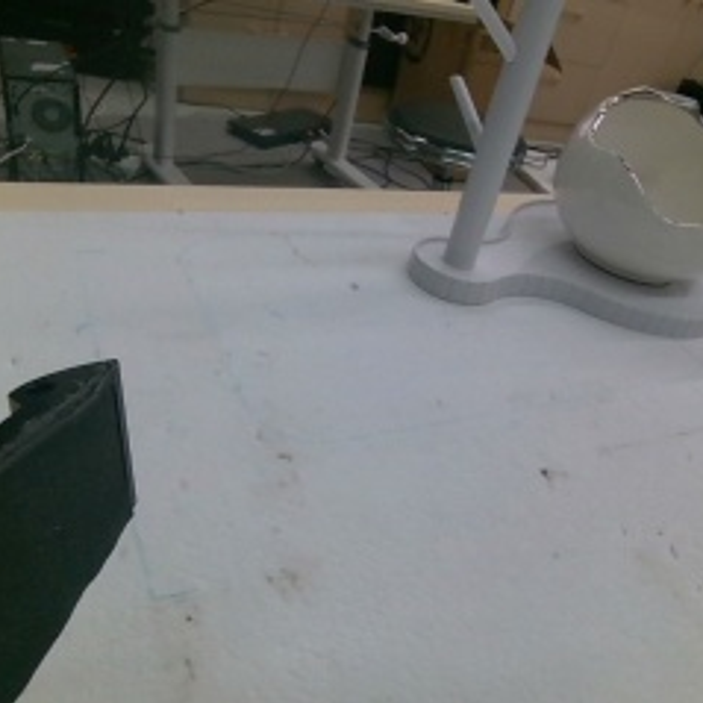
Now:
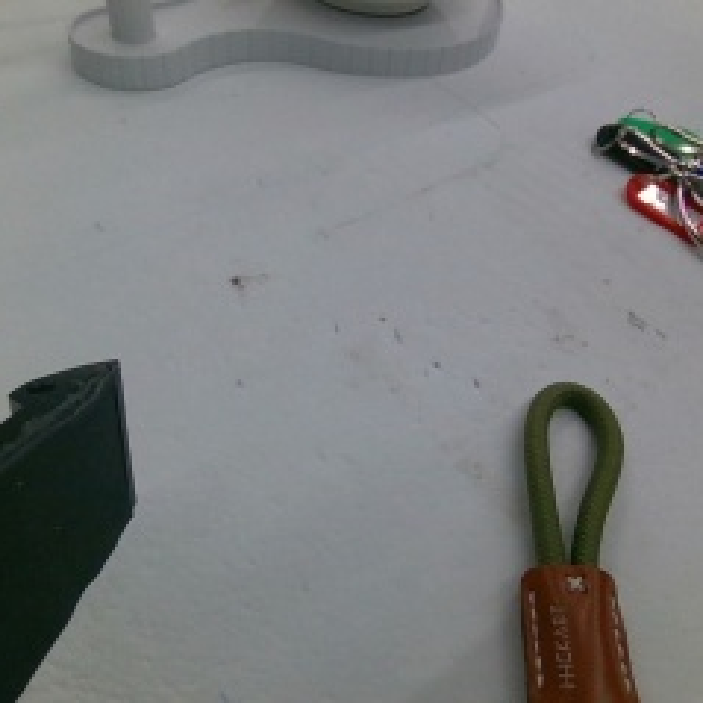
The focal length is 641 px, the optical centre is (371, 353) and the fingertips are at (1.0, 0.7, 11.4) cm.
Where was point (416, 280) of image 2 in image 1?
[683, 508]
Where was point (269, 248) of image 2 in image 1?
[565, 452]
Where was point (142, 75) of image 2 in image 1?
[464, 293]
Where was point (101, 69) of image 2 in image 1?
[435, 282]
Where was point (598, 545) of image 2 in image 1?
out of view
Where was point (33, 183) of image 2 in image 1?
[390, 358]
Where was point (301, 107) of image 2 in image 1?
[577, 342]
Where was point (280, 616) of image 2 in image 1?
out of view
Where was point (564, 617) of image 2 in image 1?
out of view
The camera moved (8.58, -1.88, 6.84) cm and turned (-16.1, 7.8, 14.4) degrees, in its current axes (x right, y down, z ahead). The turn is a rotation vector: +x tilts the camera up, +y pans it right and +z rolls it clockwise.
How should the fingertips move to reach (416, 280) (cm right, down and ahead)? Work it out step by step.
Match in image 1: (683, 508)
Lens distortion: small
With the camera's turn undone = (683, 508) rotated by (16.1, -7.8, -14.4) degrees = (583, 257)
Parallax in x = 583 - 416 = 167 px
Pixels from centre = 583 - 371 = 212 px
Depth = (focal length · move right - pixels from centre · move ahead) / parallax = (641 · 8.58 - 212 · 6.84) / 167 = (5499.78 - 1450.08) / 167 = 4049.7 / 167 = 24.2 cm
Right of the camera = (x - centre x) · depth / focal length = (416 - 371) · 24.2 / 641 = 1.7 cm
Down from the camera = (y - centre y) · depth / focal length = (280 - 353) · 24.2 / 641 = -2.8 cm
From the fingertips = (right, down, depth) - fingertips = (1.7, -2.8, 24.2) - (1.0, 0.7, 11.4) = (0.7, -3.5, 12.8) cm
Would closing now pinch that exact spot? no
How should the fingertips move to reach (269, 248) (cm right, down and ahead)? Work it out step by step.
Match in image 1: (565, 452)
Lens distortion: small
With the camera's turn undone = (565, 452) rotated by (16.1, -7.8, -14.4) degrees = (470, 233)
Parallax in x = 470 - 269 = 201 px
Pixels from centre = 470 - 371 = 99 px
Depth = (focal length · move right - pixels from centre · move ahead) / parallax = (641 · 8.58 - 99 · 6.84) / 201 = (5499.78 - 677.16) / 201 = 4822.62 / 201 = 24.0 cm
Right of the camera = (x - centre x) · depth / focal length = (269 - 371) · 24.0 / 641 = -3.8 cm
Down from the camera = (y - centre y) · depth / focal length = (248 - 353) · 24.0 / 641 = -3.9 cm
From the fingertips = (right, down, depth) - fingertips = (-3.8, -3.9, 24.0) - (1.0, 0.7, 11.4) = (-4.8, -4.6, 12.6) cm
Would closing now pinch that exact spot? no
